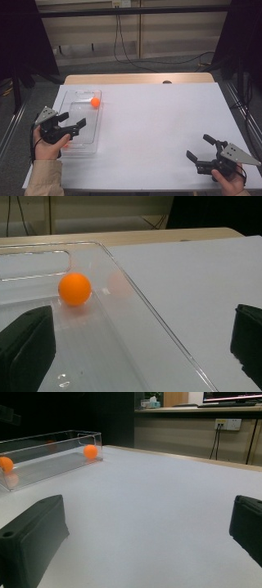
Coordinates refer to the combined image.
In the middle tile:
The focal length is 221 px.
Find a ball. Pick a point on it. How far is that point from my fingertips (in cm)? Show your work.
Where the fingertips would meet: pixel (141, 316), depth ~ 11.2 cm
Ball: pixel (74, 289), depth ~ 26.2 cm
Ahead = object depth - fingertip depth = 26.2 - 11.2 = 15.0 cm
Right of the fingertips ~ -6.5 cm
Down from the fingertips ~ -2.2 cm
Total distance = sqrt(ahead**2 + right**2 + down**2) = sqrt(15.0**2 + (-6.5)**2 + (-2.2)**2) = 16.5 cm
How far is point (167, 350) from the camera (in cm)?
19.3
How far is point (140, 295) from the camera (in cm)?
20.6
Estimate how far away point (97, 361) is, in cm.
23.4
